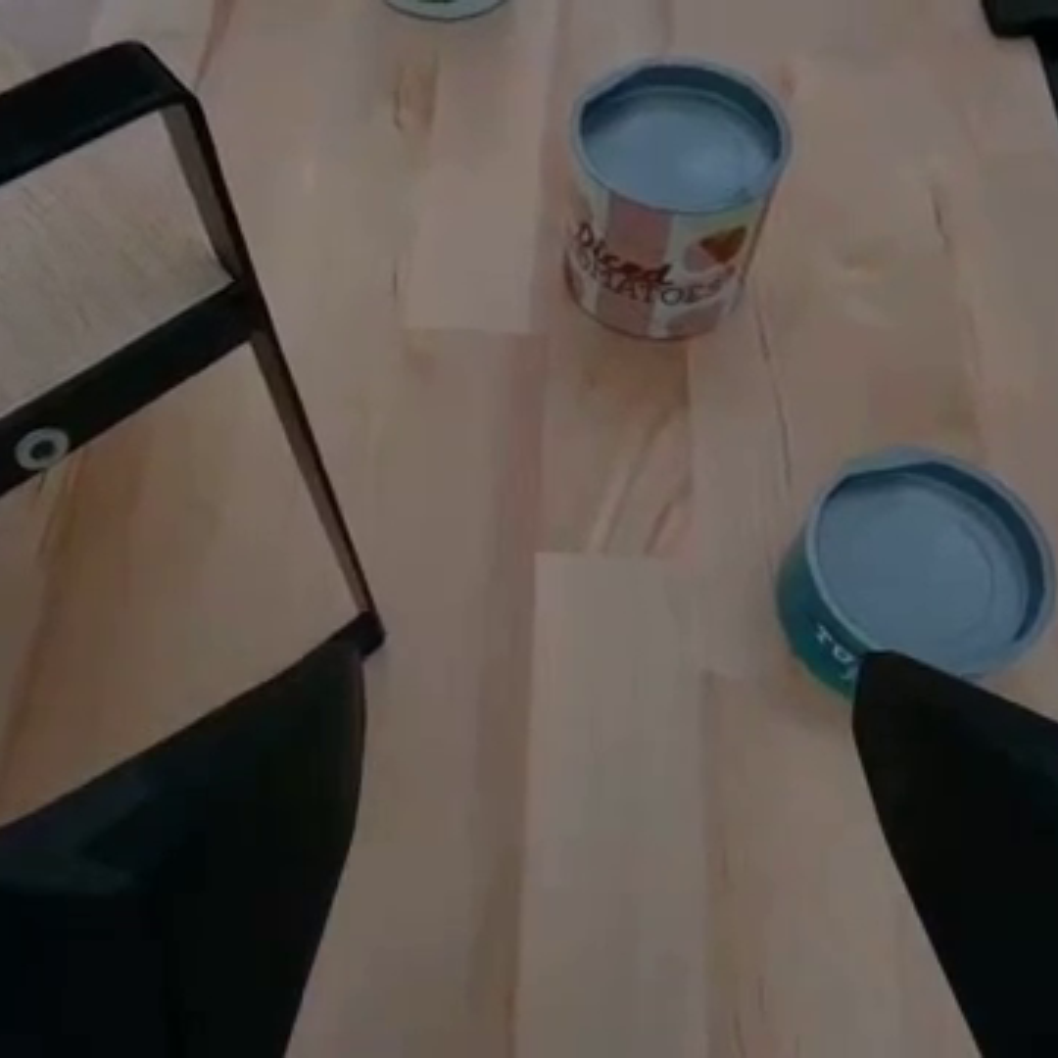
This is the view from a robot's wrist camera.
If I tell you to grab whichever is farther right in the image, which do you take, the tall can @ (677, 127) or the short teal can @ (921, 556)?
=> the short teal can
The tall can @ (677, 127) is not as close as the short teal can @ (921, 556) to which side edge of the photo, right or left?
=> right
